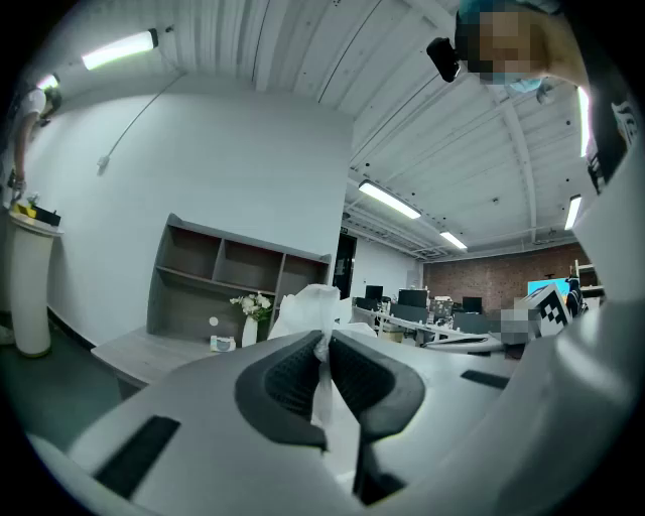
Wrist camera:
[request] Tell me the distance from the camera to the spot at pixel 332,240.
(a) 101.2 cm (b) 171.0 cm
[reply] (a)
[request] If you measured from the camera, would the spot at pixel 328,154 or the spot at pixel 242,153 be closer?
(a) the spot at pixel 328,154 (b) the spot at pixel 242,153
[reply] (b)
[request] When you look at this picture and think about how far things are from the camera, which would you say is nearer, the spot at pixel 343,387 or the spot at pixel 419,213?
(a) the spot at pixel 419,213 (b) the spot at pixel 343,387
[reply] (b)
